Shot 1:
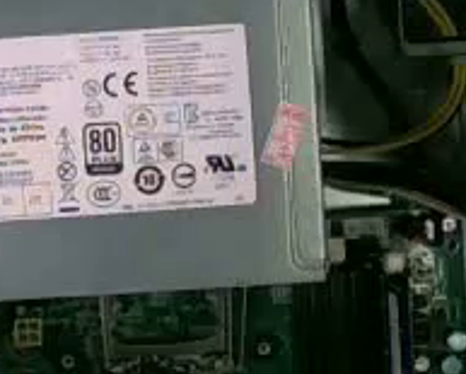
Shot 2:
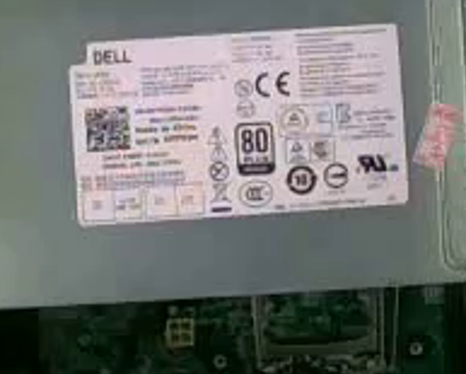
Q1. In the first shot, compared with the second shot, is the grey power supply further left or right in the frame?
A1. Left.

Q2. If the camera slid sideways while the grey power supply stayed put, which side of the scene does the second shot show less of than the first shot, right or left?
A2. Right.

